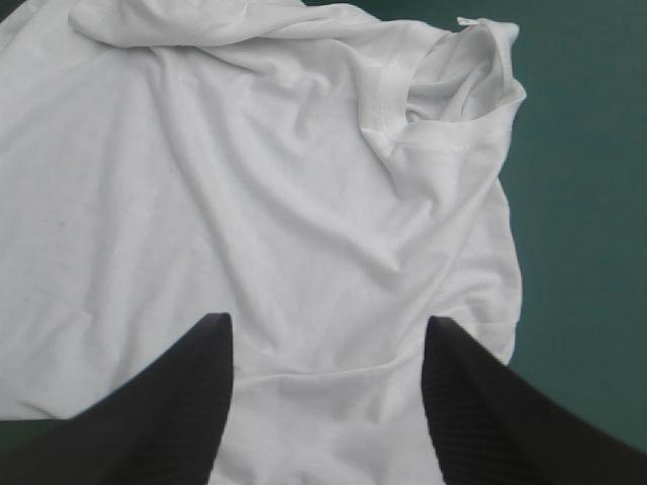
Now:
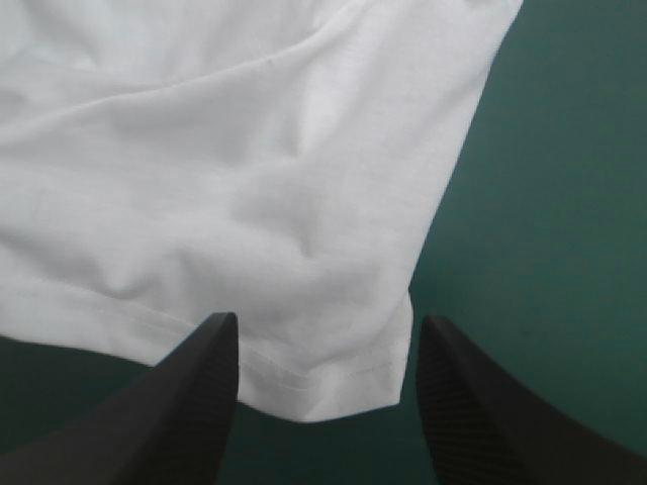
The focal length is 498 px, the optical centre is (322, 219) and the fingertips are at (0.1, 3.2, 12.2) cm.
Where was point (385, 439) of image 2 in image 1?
out of view
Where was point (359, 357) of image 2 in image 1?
out of view
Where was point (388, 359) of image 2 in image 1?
out of view
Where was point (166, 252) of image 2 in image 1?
[293, 471]
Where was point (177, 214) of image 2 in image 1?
[302, 448]
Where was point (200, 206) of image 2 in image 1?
[316, 445]
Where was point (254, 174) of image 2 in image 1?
[350, 430]
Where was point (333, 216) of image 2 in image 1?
[395, 466]
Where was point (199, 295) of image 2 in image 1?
out of view
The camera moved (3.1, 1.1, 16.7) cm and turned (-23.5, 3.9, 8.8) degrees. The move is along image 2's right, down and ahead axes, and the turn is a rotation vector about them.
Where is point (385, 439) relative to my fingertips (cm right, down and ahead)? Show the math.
Match in image 1: out of view, so can't triangulate
Depth ≈ 18.7 cm
Right of the camera = (x − centre x) × depth / focal length = (385 − 322) × 18.7 / 498 = 2.4 cm
Down from the camera = (y − centre y) × depth / focal length = (439 − 219) × 18.7 / 498 = 8.3 cm
Offset = (right, down, depth) − fingertips = (2.4, 8.3, 18.7) − (0.1, 3.2, 12.2) = (2.3, 5.1, 6.5) cm
Would the fingertips close on that exact spot? no
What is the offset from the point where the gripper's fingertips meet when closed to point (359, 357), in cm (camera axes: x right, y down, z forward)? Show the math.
Match in image 1: out of view, so can't triangulate
Depth ≈ 18.6 cm
Right of the camera = (x − centre x) × depth / focal length = (359 − 322) × 18.6 / 498 = 1.4 cm
Down from the camera = (y − centre y) × depth / focal length = (357 − 219) × 18.6 / 498 = 5.2 cm
Offset = (right, down, depth) − fingertips = (1.4, 5.2, 18.6) − (0.1, 3.2, 12.2) = (1.3, 2.0, 6.4) cm
Would the fingertips close on that exact spot? no
